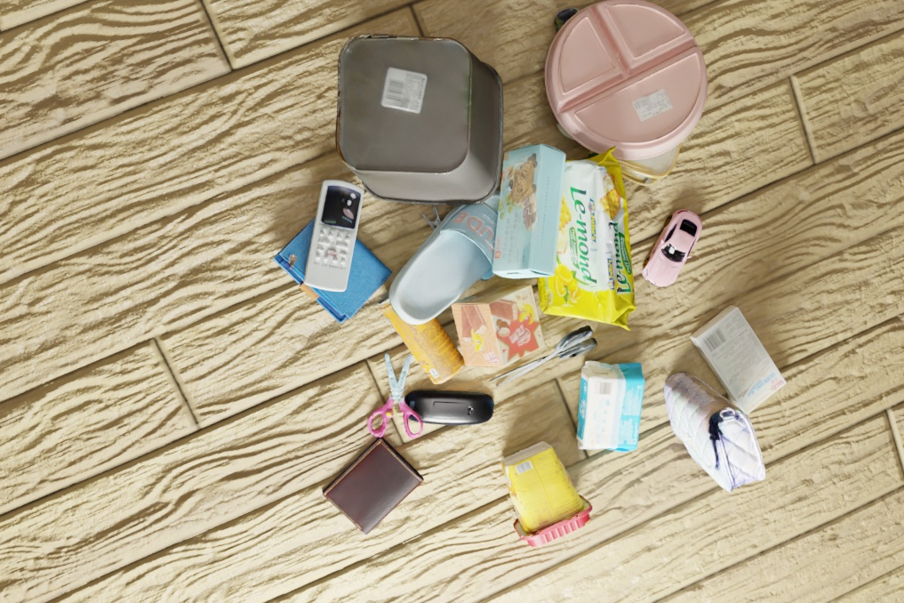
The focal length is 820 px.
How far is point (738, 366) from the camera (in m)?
1.266
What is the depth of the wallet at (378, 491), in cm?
121.0
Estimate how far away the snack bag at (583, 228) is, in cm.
114.0
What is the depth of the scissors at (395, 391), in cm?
118.8
